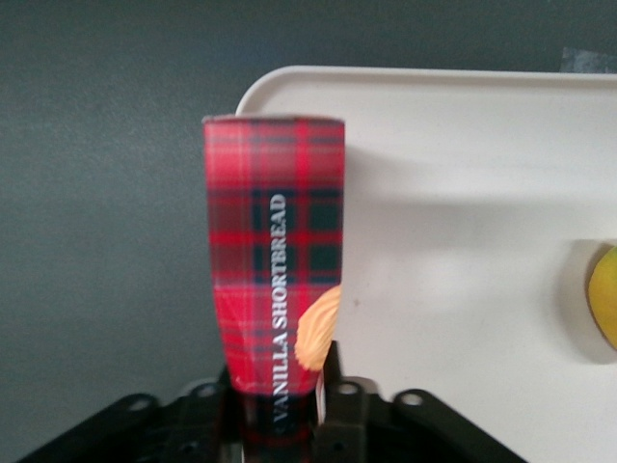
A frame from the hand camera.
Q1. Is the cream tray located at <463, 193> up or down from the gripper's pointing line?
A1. The gripper should go up.

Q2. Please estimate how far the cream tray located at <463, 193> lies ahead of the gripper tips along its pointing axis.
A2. About 62 millimetres, forward only.

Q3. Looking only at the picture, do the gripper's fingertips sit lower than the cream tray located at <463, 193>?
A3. Yes.

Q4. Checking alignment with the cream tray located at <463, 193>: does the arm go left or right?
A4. Going by the photo, right.

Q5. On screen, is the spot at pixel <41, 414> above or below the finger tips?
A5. The spot at pixel <41, 414> appears below the finger tips in the picture.

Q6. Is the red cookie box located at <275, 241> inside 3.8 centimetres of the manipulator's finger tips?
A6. No.

